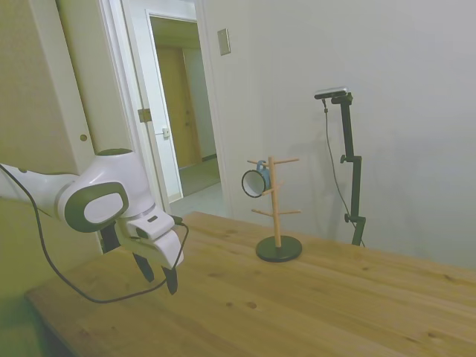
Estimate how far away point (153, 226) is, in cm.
58.5
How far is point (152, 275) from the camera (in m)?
0.734
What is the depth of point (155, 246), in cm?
61.3
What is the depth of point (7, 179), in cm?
50.1
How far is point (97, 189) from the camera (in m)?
0.515
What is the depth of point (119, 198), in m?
0.538
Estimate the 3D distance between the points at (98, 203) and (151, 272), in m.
0.294
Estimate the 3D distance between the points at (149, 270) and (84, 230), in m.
0.256
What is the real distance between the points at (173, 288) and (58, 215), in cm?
29.7
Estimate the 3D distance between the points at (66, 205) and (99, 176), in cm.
7.2
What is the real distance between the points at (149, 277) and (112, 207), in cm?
27.7
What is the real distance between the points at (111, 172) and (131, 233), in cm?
14.0
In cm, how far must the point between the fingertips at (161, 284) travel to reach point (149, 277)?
4.1
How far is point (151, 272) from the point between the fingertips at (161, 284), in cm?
4.4
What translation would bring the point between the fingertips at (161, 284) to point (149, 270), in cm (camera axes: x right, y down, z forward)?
-3.5, -3.0, 1.4
